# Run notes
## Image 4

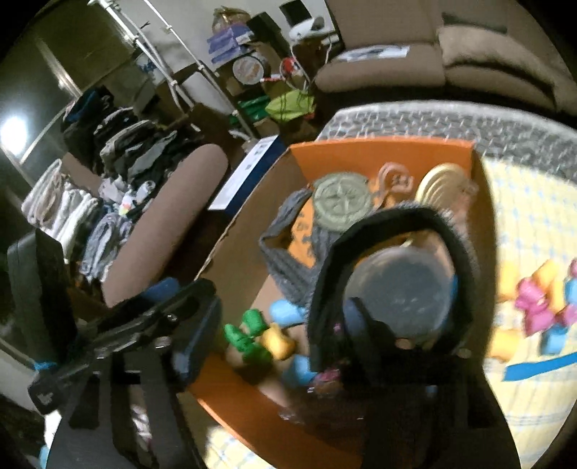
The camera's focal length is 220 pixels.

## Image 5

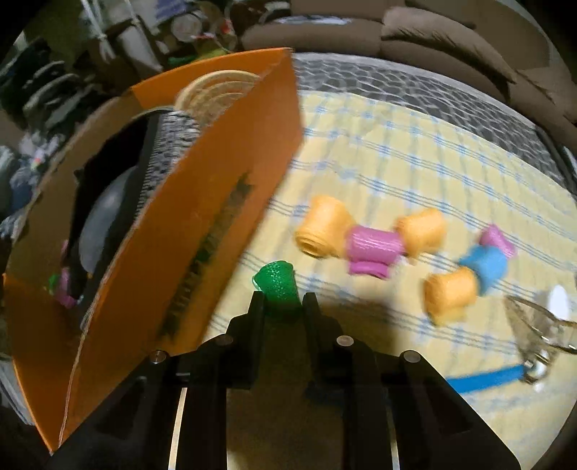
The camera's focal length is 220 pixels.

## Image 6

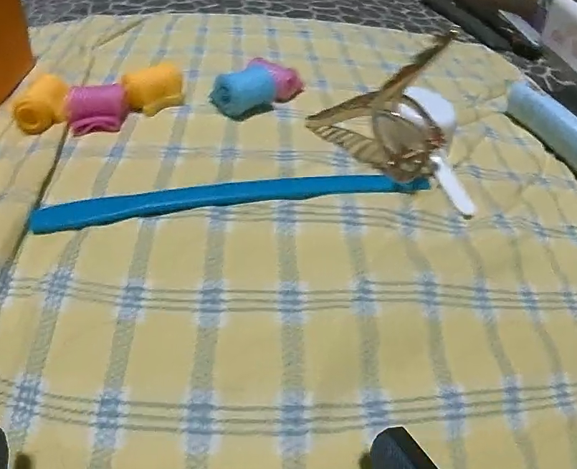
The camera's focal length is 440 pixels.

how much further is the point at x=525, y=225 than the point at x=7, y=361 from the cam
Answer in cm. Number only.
9.0
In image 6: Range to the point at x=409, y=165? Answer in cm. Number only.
22.0
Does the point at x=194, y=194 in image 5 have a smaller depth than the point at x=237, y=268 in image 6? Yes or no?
Yes
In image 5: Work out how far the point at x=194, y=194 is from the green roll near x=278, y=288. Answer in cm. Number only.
6.7
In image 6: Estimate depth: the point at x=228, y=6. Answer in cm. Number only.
41.3
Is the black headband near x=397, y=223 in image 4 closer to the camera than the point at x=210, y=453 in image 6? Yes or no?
No
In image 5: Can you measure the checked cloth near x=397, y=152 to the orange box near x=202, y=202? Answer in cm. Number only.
17.3
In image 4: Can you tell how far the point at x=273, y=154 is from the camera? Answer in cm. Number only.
82.8
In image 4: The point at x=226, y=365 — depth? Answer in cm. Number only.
23.4
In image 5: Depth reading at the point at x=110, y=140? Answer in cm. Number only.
11.0
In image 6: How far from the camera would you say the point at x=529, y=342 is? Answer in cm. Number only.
16.1
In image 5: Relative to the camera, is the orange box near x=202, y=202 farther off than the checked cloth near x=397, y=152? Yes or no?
No
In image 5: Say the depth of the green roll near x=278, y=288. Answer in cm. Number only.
12.1
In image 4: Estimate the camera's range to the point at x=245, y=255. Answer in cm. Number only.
25.4
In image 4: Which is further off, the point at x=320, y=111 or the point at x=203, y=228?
point at x=320, y=111
